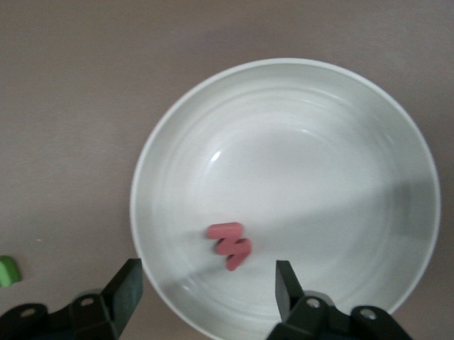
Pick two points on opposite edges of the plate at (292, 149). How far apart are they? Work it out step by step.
True span ≈ 19.6 cm
Edge pixels: (132, 226), (434, 163)
Apparent span = √((434 - 132)² + (226 - 163)²) = 309 px
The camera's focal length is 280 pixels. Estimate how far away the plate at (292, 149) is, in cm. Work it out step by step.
Depth = focal length · true span / apparent span = 280 · 19.6 / 309 = 17.8 cm
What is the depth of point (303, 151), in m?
0.191
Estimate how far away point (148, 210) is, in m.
0.189
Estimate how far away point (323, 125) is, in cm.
18.5
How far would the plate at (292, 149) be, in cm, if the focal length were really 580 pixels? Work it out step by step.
Depth = focal length · true span / apparent span = 580 · 19.6 / 309 = 36.8 cm
